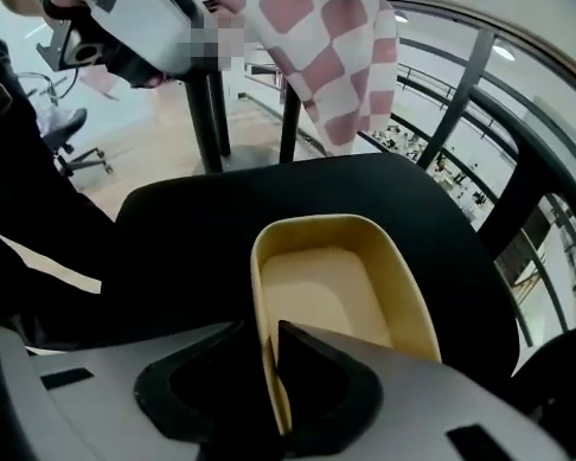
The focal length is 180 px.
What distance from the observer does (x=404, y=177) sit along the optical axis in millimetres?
267

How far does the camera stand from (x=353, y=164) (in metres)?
0.275

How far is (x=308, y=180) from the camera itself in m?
0.240

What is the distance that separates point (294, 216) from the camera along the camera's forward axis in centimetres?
20.2

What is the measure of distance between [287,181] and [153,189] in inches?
7.20

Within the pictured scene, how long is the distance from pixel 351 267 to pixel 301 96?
332mm

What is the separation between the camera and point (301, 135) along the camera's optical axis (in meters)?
1.212

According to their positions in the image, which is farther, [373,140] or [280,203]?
[373,140]

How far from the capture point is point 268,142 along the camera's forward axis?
3.791ft

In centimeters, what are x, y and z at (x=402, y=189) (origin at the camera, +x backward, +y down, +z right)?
(-24.9, -6.2, 17.4)

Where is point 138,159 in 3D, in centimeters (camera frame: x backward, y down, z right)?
(-93.2, -50.8, -102.3)

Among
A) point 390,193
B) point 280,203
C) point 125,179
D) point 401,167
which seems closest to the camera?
point 280,203

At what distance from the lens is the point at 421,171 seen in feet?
0.921

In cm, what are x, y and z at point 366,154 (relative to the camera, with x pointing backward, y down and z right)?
(-29.8, -13.4, 14.3)

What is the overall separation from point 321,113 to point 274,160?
74.3 cm

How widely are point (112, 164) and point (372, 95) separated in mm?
1583

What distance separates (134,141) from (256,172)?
5.294 feet

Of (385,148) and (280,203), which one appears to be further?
(385,148)

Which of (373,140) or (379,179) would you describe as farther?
(373,140)

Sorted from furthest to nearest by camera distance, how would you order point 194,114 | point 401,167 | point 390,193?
point 194,114 > point 401,167 > point 390,193

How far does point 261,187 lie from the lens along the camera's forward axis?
0.222 metres

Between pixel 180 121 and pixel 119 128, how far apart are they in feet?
2.597

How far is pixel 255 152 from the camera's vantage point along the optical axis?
1.072 meters
